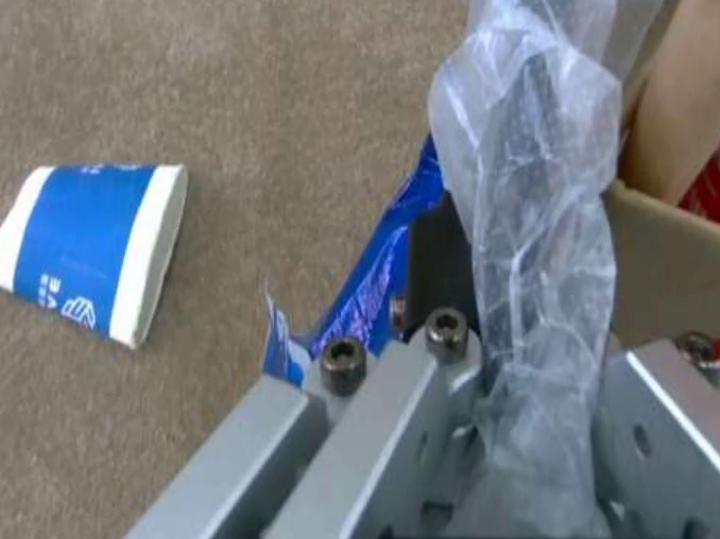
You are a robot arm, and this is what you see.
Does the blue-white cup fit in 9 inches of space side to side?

Yes.

